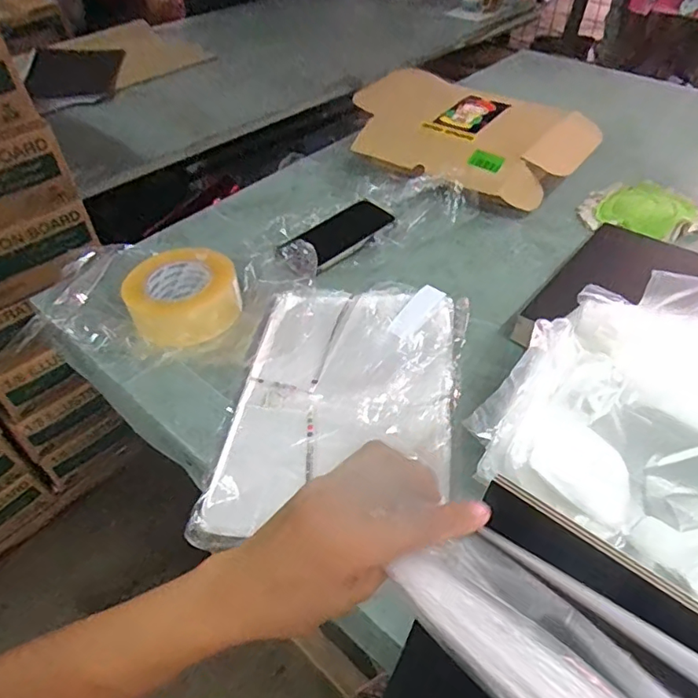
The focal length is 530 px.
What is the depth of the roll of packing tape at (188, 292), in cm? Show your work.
Opposite edges: (120, 295), (241, 295)
True size: about 14.4 cm
Apparent size = 241 - 120 = 121 px
Depth = focal length * true size / apparent size = 530 * 14.4 / 121 = 63.1 cm
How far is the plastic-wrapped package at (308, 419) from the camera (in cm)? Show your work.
Opposite edges: (201, 495), (450, 495)
True size: about 25.3 cm
Apparent size = 450 - 201 = 249 px
Depth = focal length * true size / apparent size = 530 * 25.3 / 249 = 53.9 cm
